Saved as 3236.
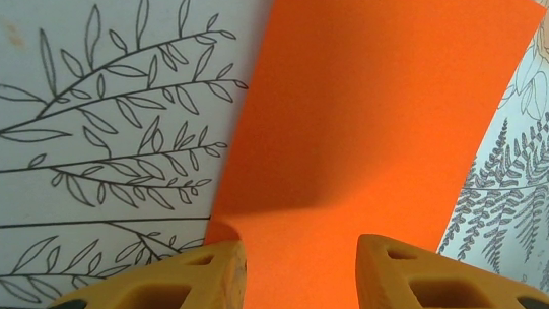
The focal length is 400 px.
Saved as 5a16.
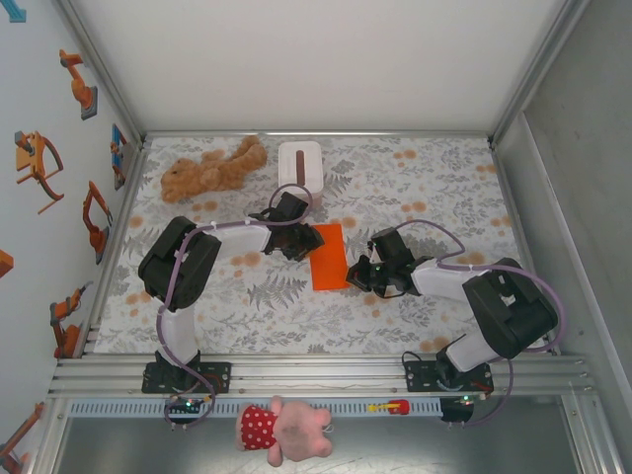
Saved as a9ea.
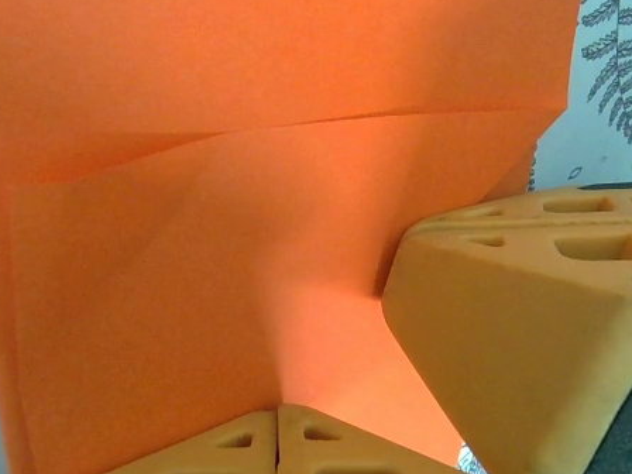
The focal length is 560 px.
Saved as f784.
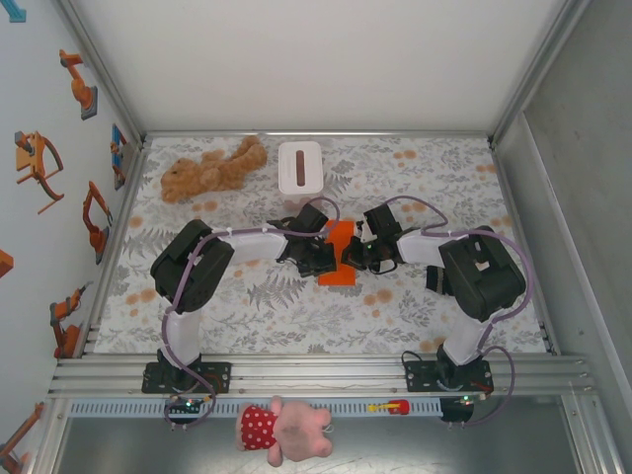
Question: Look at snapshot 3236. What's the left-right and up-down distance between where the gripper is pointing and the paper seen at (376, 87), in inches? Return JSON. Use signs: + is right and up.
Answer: {"right_in": 0.7, "up_in": 1.3}

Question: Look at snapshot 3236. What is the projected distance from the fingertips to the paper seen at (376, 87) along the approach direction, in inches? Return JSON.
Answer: {"answer_in": 0.8}

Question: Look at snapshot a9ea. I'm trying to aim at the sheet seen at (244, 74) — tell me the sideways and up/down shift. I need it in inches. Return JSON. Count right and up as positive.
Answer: {"right_in": -0.2, "up_in": 2.4}

